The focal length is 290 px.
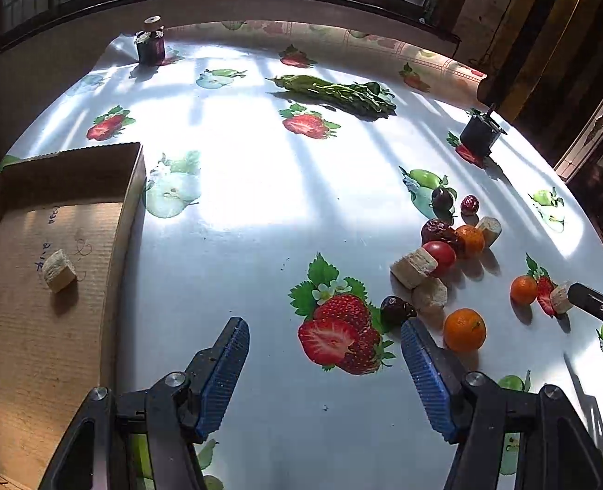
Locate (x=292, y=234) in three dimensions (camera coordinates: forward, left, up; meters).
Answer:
(0.231, 0.007, 0.008)

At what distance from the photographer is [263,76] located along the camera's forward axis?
414 mm

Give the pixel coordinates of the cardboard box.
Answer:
[39, 287]

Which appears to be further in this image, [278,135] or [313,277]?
[278,135]

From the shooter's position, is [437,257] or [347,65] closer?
[437,257]

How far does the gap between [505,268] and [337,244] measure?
0.195 meters

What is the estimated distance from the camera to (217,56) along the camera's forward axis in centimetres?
45.4

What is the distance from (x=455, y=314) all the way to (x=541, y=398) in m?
0.140

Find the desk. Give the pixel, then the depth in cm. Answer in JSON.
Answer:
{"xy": [257, 194], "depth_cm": 25.0}

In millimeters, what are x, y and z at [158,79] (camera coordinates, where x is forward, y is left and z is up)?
(376, 246, 274)

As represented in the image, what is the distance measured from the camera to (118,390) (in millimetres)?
137

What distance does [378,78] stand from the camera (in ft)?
1.651

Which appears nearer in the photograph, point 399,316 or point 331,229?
point 399,316

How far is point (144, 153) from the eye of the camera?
0.263 m

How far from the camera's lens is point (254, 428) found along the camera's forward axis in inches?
5.63

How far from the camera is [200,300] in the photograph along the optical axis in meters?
0.186

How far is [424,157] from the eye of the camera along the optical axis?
1.125 ft

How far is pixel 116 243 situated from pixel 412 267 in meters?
0.211

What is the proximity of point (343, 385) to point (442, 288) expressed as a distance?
109 mm
